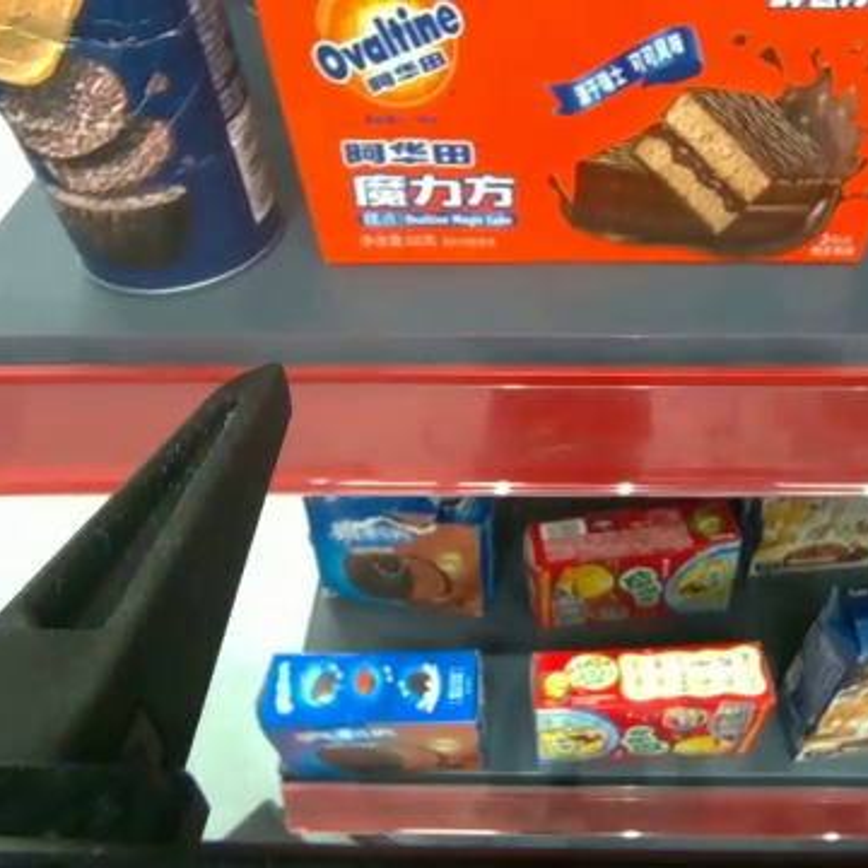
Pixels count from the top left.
Operator: How far away does the dark blue cracker box at pixel [370, 714] sit from the point where this was shot? I need it in millimetres. Number only.
Robot: 483
Operator: Can u tell how long the dark blue cracker box at pixel [370, 714] is
I need it in millimetres. Number only.
Robot: 135
Operator: What distance is the can at pixel [112, 75] from the camera at? I need it in millimetres. Number only.
Robot: 204
Operator: What is the distance between the camera and the orange wafer box at pixel [558, 131]? I need it in millimetres. Number only.
Robot: 220
